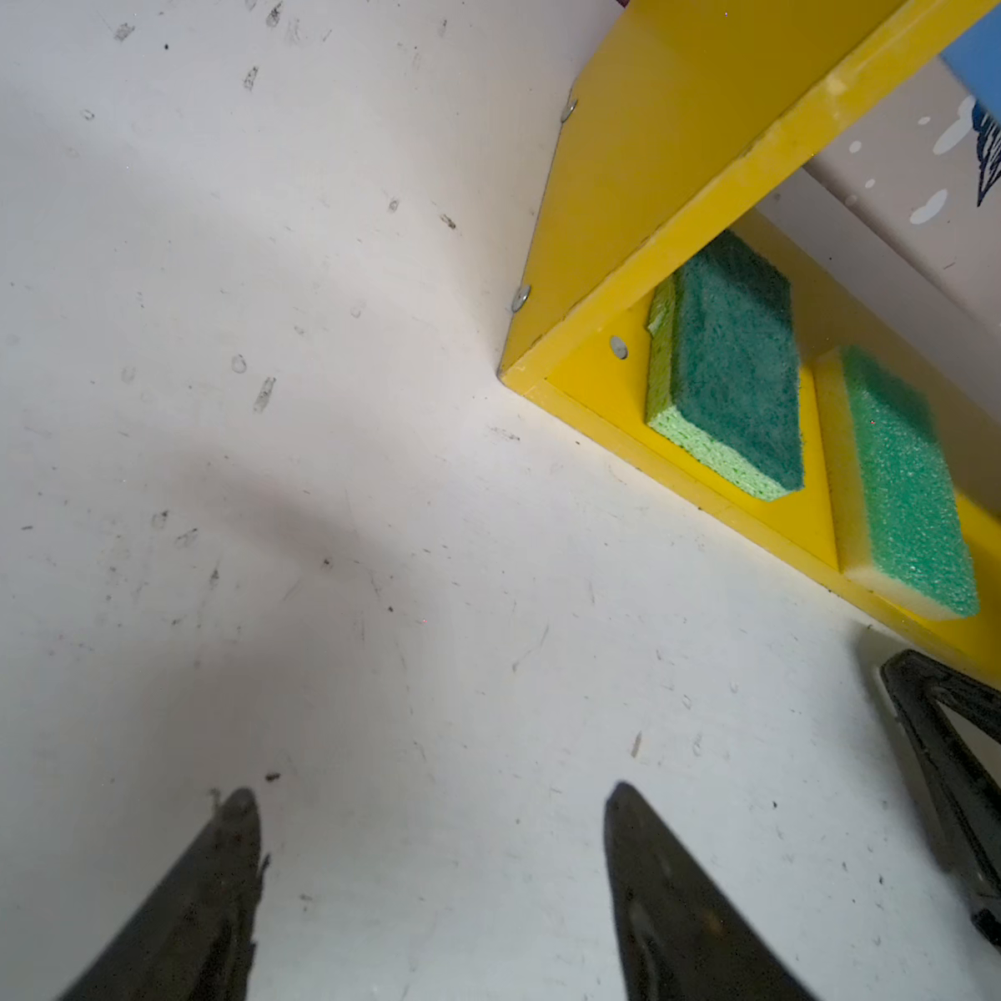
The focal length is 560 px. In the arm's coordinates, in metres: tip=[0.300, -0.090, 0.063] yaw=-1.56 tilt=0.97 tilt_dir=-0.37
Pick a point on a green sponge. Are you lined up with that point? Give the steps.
Green sponge: at (897, 530)
Where the gripper would land if lowered vertically: (328, 788)
Error right in the picture ≈ 0.241 m
Error up in the picture ≈ 0.088 m
Picture right, in the arm's axes = (cos(yaw), sin(yaw)) = (cos(-1.56), sin(-1.56)) = (0.011, -1.000)
Picture up, in the arm's axes = (-sin(yaw), cos(yaw)) = (1.000, 0.011)
Move = error right × picture right + error up × picture up = 0.241 × (0.011, -1.000) + 0.088 × (1.000, 0.011) = (0.091, -0.240) m
Target = tip + move = (0.300, -0.090) + (0.091, -0.240) = (0.391, -0.330) m
Length of the move = √(0.091² + (-0.240)²) = 0.257 m
Lined up (within 0.02 m)? 0.257 ≥ 0.02, so no
